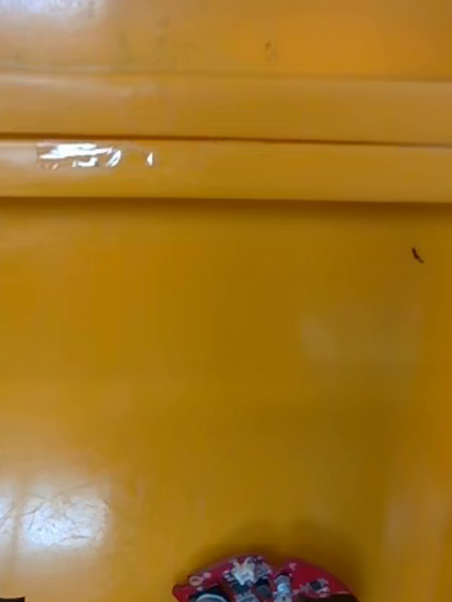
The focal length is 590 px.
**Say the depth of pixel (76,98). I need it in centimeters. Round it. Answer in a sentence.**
The distance between the camera and pixel (76,98) comes out to 15 centimeters.

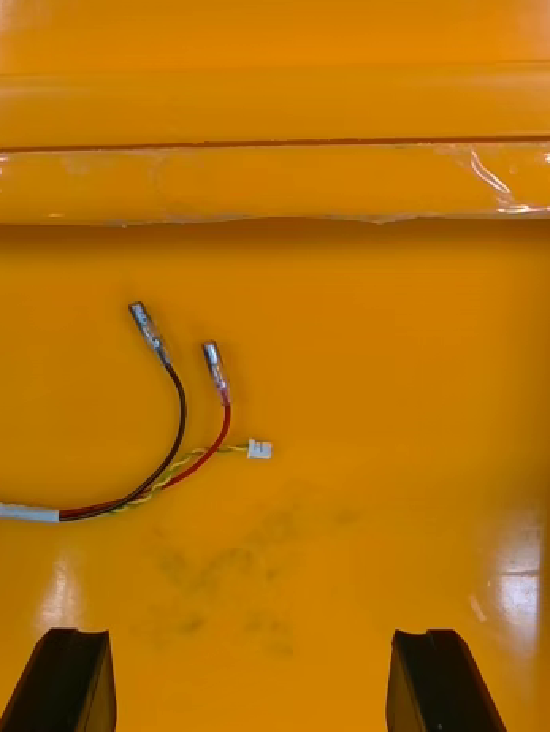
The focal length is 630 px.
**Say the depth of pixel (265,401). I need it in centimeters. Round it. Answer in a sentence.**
The distance between the camera and pixel (265,401) comes out to 22 centimeters.

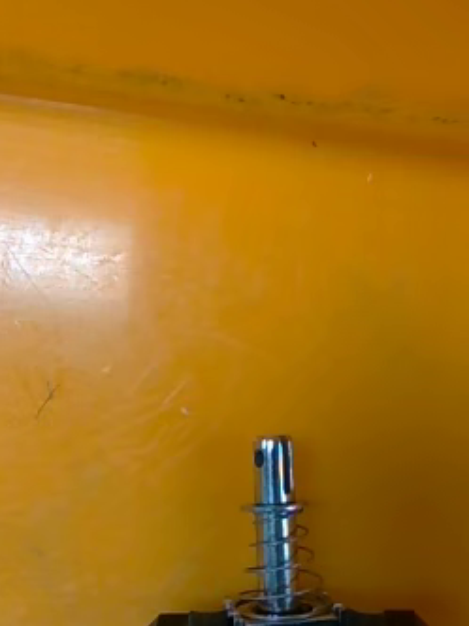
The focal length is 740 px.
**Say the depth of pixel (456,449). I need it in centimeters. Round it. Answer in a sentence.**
The distance between the camera and pixel (456,449) comes out to 11 centimeters.

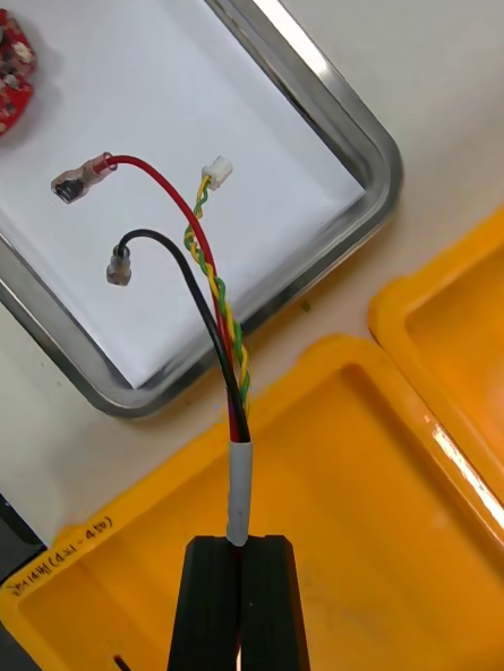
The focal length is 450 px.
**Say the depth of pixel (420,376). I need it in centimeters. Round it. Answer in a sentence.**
The distance between the camera and pixel (420,376) comes out to 25 centimeters.

